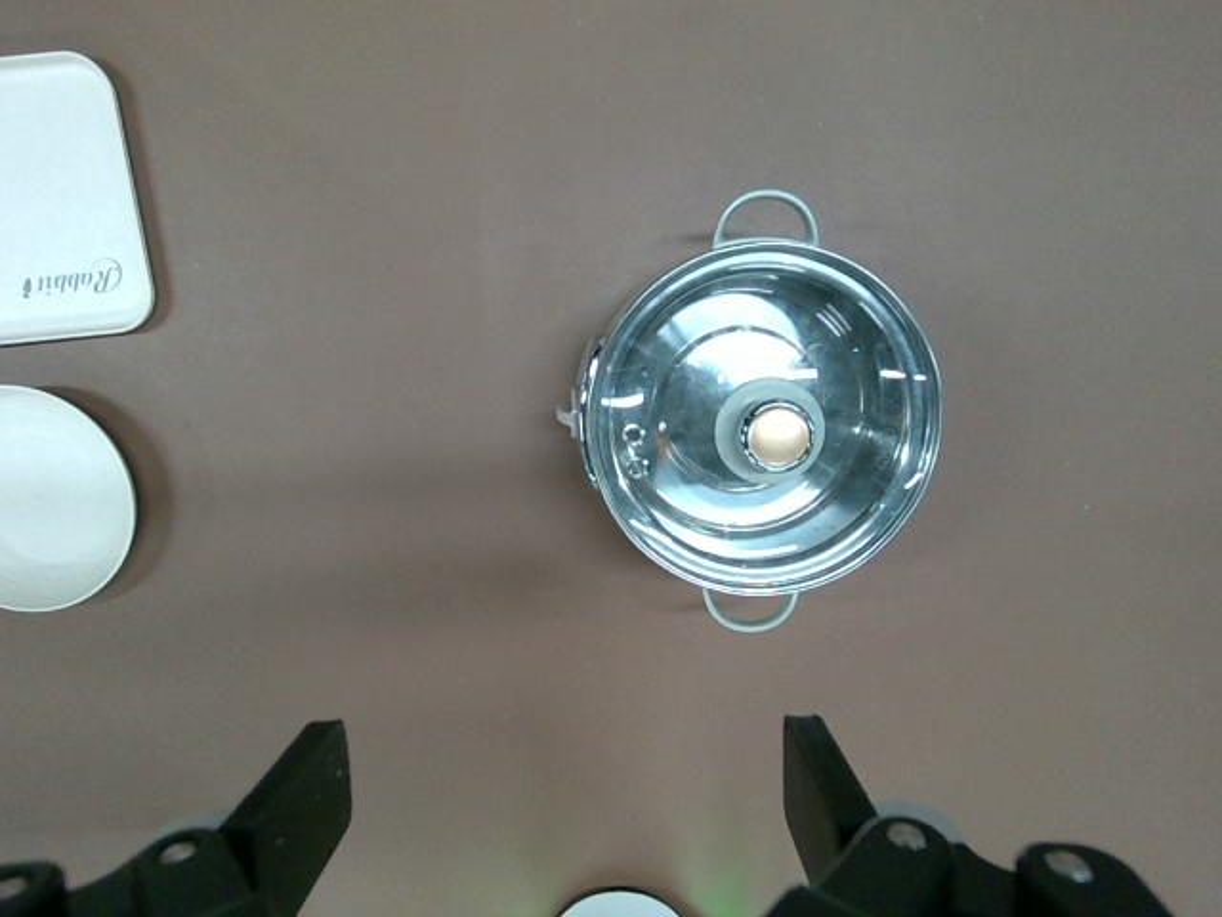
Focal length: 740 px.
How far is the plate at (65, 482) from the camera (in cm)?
65.9
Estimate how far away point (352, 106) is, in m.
0.595
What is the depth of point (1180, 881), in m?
0.694
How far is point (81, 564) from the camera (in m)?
0.654
